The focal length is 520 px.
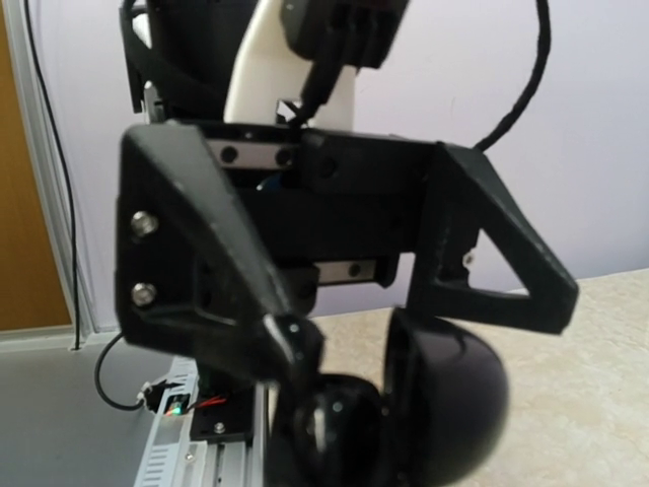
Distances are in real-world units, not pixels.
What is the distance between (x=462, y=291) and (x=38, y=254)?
0.77 m

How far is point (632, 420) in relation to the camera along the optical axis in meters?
0.47

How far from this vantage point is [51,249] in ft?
2.49

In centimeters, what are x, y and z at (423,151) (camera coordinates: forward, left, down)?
(18.7, -3.8, -3.4)

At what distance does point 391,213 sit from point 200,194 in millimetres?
97

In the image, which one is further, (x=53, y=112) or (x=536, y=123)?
(x=536, y=123)

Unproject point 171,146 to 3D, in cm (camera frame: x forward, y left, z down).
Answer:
(12.9, 3.8, -2.5)

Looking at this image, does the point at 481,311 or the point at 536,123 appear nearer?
the point at 481,311

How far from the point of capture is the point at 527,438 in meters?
0.48

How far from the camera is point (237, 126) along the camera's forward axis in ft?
0.56

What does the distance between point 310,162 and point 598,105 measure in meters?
0.78

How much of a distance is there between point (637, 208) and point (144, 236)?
36.82 inches

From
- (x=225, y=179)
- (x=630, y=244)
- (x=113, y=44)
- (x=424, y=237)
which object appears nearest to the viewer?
(x=225, y=179)

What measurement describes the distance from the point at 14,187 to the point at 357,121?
534mm

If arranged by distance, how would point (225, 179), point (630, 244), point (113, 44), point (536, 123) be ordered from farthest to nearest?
point (630, 244) > point (536, 123) > point (113, 44) > point (225, 179)

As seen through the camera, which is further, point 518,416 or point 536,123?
point 536,123

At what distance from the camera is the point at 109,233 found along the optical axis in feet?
2.51

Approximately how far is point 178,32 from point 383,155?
10.9cm

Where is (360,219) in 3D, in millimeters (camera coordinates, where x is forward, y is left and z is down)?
(191, -15, -9)

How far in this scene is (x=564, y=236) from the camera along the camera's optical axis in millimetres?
838

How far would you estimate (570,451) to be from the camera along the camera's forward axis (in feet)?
1.48

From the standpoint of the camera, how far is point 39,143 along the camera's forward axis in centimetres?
69.4

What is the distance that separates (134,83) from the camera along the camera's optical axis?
497 mm
